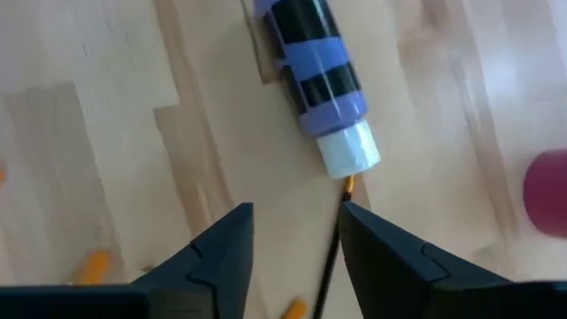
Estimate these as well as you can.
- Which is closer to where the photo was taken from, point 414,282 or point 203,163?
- point 414,282
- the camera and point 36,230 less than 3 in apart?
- no
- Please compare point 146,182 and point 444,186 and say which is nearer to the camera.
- point 146,182
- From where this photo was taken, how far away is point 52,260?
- 5.5 in
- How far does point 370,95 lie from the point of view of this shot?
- 7.5 in
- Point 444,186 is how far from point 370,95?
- 2.8 in
